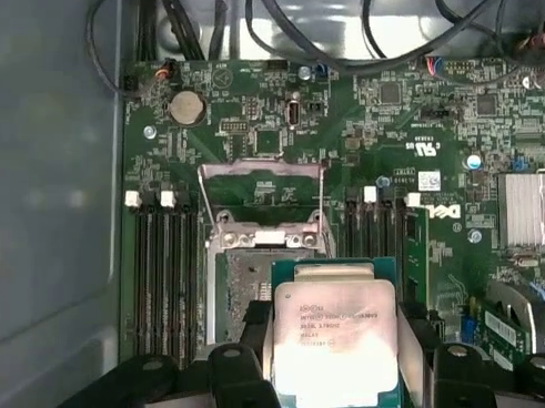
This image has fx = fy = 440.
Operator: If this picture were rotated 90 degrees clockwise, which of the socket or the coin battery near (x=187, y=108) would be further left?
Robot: the socket
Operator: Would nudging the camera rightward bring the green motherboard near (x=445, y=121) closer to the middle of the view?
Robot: yes
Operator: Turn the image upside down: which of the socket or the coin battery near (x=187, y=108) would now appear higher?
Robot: the socket
